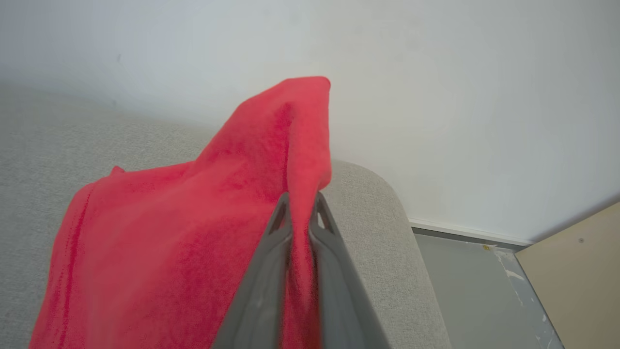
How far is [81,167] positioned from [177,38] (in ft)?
0.775

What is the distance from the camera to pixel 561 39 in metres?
0.337

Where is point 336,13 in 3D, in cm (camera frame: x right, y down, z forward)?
(3.5, -24.4, 32.2)

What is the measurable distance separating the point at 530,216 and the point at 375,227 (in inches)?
26.43

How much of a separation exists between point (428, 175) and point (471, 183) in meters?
0.114

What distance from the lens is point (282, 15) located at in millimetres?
324

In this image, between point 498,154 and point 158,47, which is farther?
point 498,154

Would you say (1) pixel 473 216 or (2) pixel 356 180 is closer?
(2) pixel 356 180

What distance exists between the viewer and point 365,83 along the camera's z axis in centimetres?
39.1

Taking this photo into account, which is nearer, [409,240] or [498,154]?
[409,240]

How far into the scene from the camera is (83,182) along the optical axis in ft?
0.699

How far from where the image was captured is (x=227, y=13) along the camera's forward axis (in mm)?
321

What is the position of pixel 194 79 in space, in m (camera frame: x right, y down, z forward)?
(-0.192, -0.185, 0.385)

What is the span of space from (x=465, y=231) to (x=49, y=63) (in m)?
1.011

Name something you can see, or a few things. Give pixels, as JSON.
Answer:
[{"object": "red garment", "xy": [193, 232]}]

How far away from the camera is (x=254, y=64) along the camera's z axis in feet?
1.213

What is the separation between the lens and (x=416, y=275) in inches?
10.83

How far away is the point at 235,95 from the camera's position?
1.332 ft
